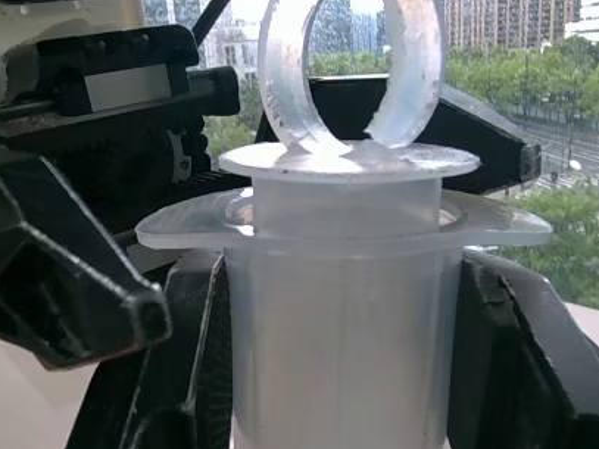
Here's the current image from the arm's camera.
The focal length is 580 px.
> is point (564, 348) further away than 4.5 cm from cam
Yep
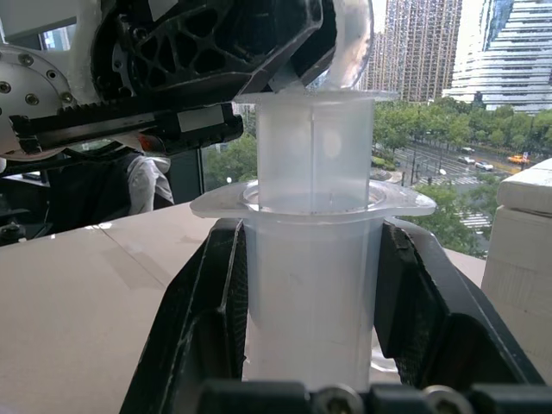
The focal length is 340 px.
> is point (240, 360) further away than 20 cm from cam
Nope
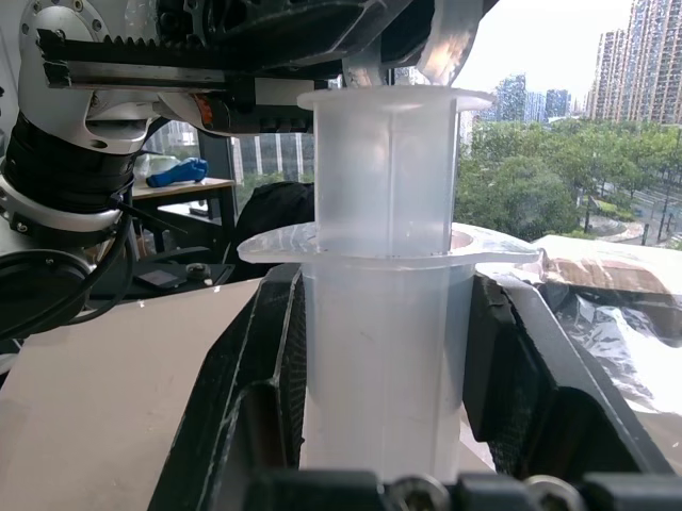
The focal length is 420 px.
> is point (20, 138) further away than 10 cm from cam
Yep
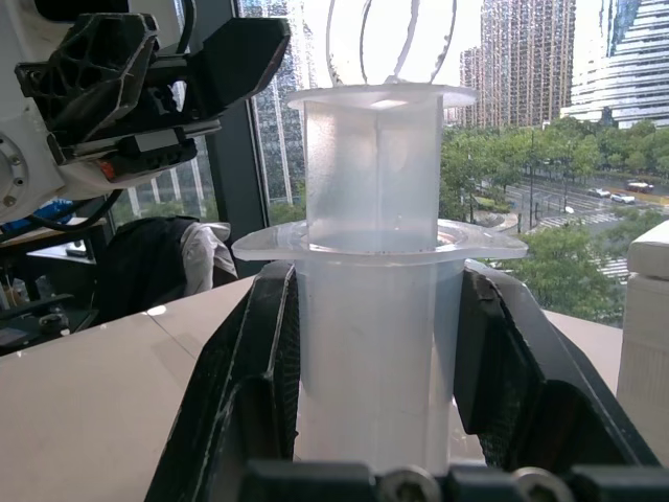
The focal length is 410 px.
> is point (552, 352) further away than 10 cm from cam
Nope
